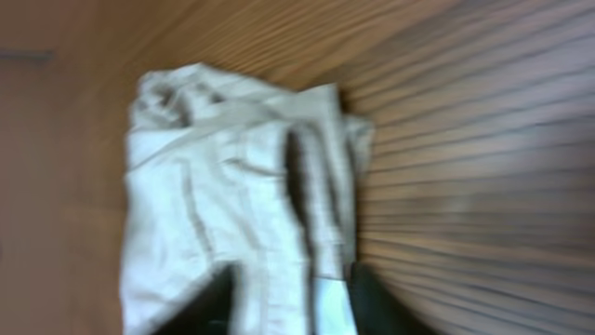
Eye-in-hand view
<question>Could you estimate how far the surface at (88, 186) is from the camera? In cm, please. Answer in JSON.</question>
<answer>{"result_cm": 59.1}</answer>
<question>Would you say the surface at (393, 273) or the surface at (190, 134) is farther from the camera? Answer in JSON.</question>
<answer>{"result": "surface at (190, 134)"}</answer>
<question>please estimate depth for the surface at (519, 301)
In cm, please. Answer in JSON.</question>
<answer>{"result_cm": 13.2}</answer>
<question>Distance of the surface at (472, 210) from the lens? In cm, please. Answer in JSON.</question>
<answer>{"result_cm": 14.3}</answer>
